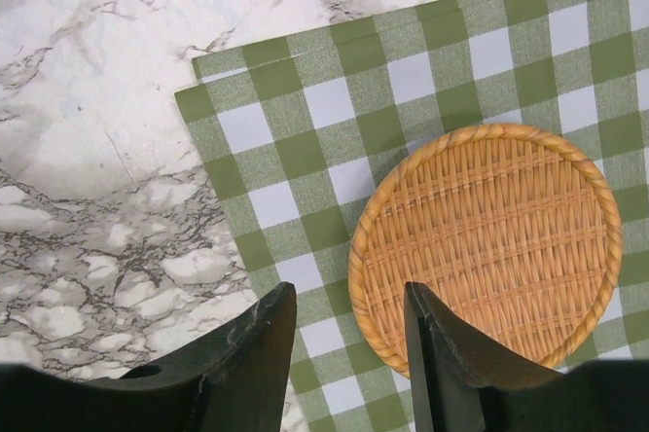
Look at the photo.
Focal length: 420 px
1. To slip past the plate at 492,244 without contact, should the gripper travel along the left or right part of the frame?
left
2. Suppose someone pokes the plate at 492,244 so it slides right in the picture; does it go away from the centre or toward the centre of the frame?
away from the centre
